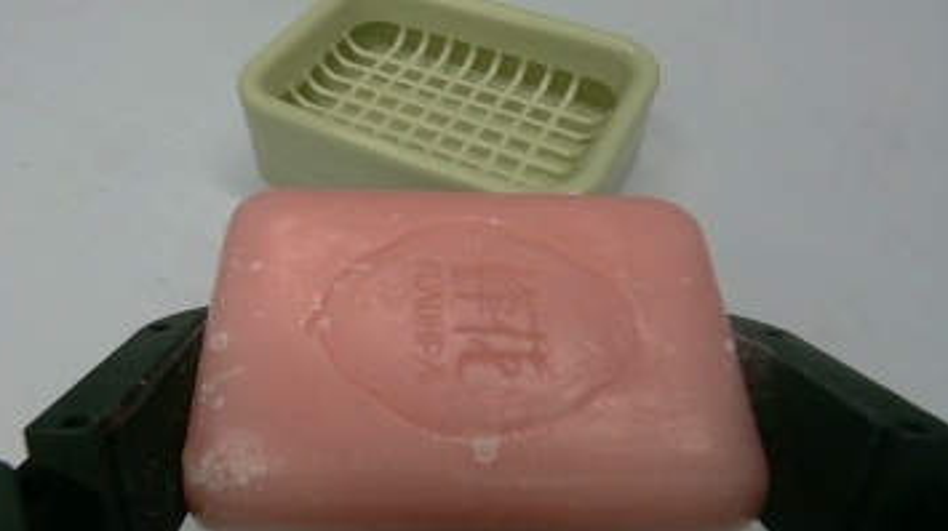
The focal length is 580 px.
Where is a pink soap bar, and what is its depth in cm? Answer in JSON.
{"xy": [471, 364], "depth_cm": 7.4}
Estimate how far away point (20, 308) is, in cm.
18.0
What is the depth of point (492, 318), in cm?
7.8
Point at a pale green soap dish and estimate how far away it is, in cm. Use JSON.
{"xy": [457, 92], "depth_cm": 20.6}
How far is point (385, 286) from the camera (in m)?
0.080
